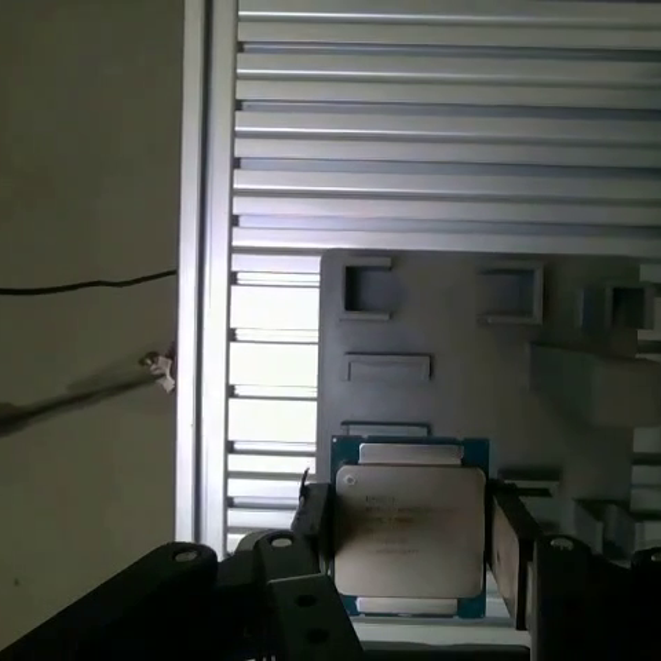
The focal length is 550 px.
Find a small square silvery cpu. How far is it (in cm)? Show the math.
Pixel: (409, 512)
Edges: (406, 614), (410, 438)
Size in pixels = sqrt((410 - 406)^2 + (614 - 438)^2) = 176 px
Real size ≈ 5.1 cm
Depth = focal length * real size / size in pixels = 550 * 5.1 / 176 = 15.9 cm
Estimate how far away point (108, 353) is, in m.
1.229
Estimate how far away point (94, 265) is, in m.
1.228
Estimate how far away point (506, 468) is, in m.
0.375
